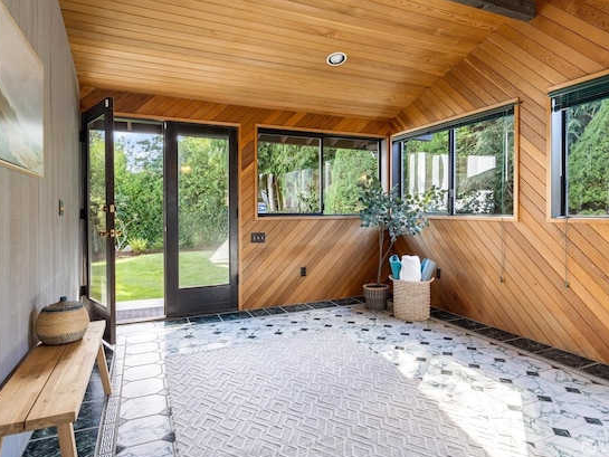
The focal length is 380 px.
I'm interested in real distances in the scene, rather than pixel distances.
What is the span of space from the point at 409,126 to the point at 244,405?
3.78 meters

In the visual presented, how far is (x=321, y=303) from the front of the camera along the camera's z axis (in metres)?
4.69

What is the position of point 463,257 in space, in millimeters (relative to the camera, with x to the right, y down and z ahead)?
(1667, 305, 4032)

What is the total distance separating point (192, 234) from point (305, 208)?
1.39m

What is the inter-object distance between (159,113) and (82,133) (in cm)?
75

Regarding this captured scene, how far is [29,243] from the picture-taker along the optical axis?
1.89 m

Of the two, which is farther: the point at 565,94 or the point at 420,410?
the point at 565,94

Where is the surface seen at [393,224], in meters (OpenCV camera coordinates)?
(1.01, -0.05, 4.34)

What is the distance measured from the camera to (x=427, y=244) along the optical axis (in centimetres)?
451

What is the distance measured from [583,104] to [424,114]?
1804 millimetres

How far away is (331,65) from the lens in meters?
3.83

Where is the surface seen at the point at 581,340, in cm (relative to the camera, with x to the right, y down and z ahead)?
(214, 86, 296)

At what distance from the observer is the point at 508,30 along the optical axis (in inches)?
135

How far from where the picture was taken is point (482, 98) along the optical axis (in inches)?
147

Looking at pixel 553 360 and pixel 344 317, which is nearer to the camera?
pixel 553 360

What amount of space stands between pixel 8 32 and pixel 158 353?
7.87 ft

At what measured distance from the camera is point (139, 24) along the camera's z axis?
298 cm

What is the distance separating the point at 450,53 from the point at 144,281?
497 centimetres

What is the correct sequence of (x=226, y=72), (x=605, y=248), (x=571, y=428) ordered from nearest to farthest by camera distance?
(x=571, y=428)
(x=605, y=248)
(x=226, y=72)

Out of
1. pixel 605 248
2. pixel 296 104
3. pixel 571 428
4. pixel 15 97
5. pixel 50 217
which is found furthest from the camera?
pixel 296 104

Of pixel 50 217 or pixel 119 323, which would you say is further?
pixel 119 323

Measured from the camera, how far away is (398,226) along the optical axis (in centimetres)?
433

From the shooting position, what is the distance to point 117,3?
277 centimetres
